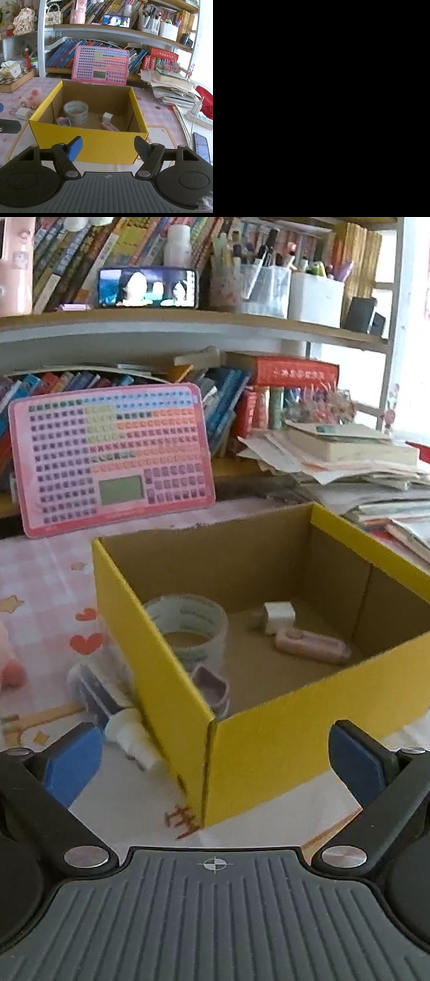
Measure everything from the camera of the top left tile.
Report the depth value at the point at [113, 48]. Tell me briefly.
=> Close to 25.8 inches.
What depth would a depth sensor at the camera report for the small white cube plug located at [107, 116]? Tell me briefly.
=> Somewhere near 15.6 inches.
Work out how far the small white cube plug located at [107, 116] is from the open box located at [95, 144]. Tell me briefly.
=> roughly 6.6 inches
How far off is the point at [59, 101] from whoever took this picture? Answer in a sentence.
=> I'd say 15.3 inches.
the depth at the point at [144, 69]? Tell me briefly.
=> Roughly 29.0 inches.
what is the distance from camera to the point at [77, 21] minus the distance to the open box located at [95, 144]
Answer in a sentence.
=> The point at [77, 21] is farther by 11.6 inches.
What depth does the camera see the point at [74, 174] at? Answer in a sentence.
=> That's 2.1 inches.
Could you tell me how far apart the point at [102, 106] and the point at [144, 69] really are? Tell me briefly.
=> Approximately 18.3 inches.
